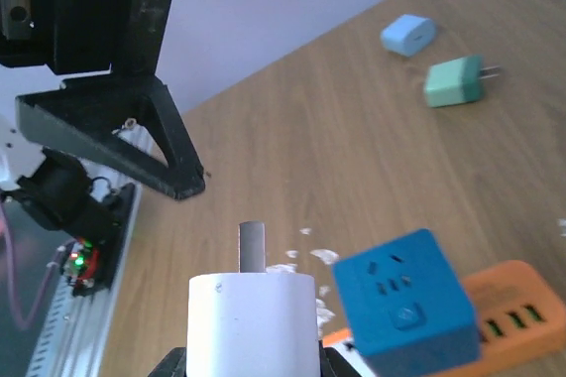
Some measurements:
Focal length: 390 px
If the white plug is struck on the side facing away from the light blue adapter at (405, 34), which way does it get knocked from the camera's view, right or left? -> right
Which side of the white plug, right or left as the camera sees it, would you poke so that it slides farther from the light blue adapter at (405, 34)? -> right
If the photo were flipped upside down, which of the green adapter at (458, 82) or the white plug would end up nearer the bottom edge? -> the green adapter
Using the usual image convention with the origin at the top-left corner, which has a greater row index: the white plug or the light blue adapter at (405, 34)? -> the white plug
